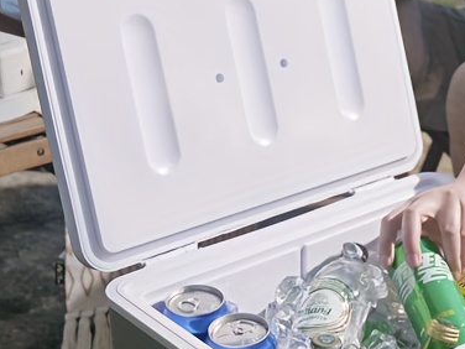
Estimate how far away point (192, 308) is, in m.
1.402
